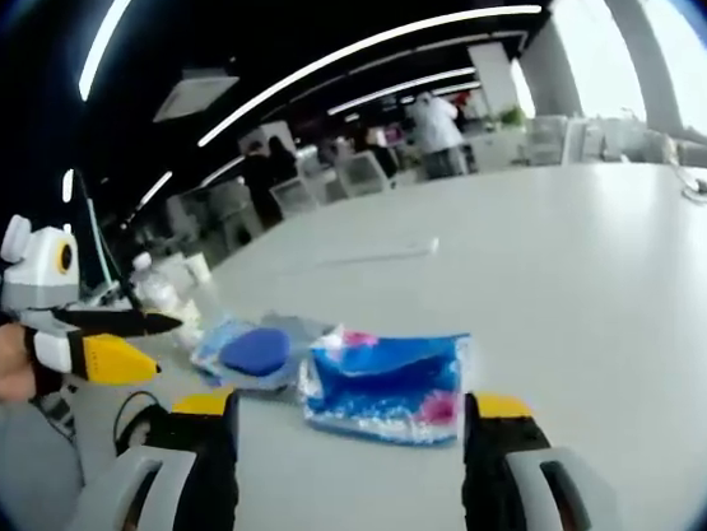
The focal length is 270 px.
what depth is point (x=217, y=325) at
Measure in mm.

367 mm.

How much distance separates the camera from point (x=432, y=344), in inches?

9.1 in.

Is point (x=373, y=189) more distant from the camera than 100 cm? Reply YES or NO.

YES.

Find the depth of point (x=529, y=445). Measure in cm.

5.2 cm.

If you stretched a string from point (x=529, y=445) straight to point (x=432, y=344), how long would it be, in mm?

181 mm.

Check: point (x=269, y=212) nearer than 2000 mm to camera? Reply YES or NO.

NO.

